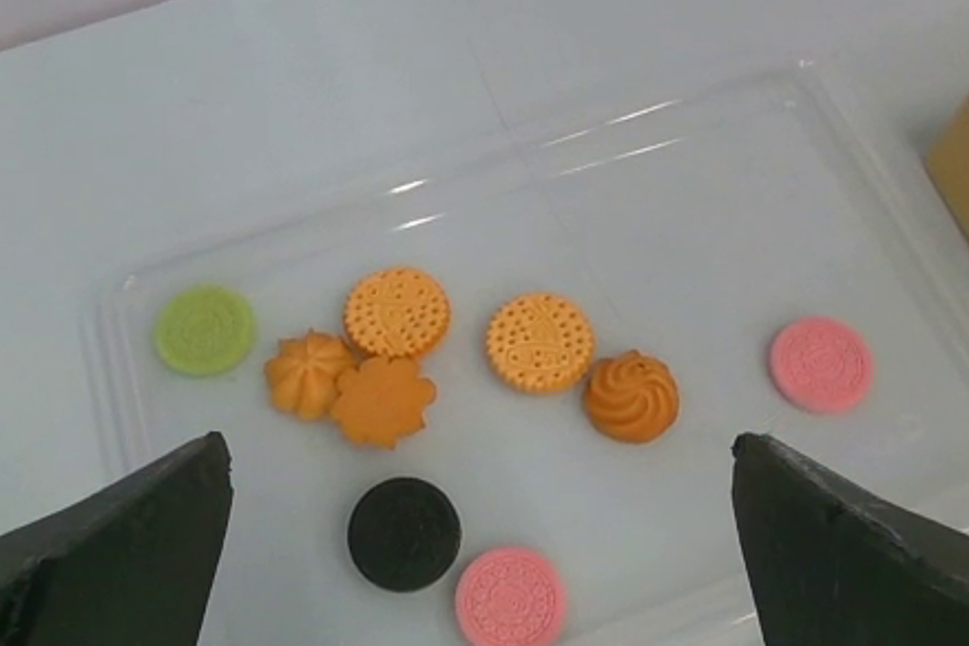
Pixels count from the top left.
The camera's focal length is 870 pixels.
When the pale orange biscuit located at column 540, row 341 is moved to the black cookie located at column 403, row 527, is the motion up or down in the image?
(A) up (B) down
(B) down
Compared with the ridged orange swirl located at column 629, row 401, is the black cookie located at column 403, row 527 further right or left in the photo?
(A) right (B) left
(B) left
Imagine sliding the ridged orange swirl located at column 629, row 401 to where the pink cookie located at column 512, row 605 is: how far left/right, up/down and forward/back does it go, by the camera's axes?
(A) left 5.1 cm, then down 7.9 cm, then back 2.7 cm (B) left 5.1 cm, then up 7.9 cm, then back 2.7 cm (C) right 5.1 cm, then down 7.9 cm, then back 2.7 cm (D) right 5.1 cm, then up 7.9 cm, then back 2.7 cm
(A) left 5.1 cm, then down 7.9 cm, then back 2.7 cm
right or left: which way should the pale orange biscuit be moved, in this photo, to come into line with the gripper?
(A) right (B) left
(B) left
